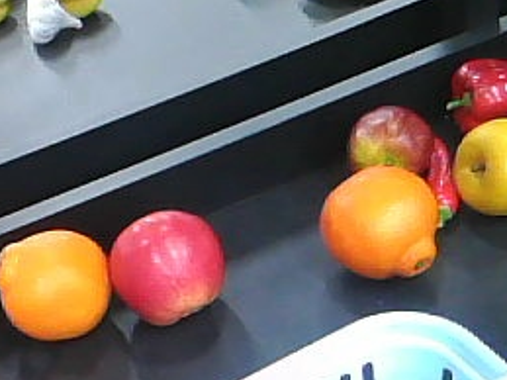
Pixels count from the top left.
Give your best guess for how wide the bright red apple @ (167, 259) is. roughly 9.3 cm
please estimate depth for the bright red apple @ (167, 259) roughly 75.7 cm
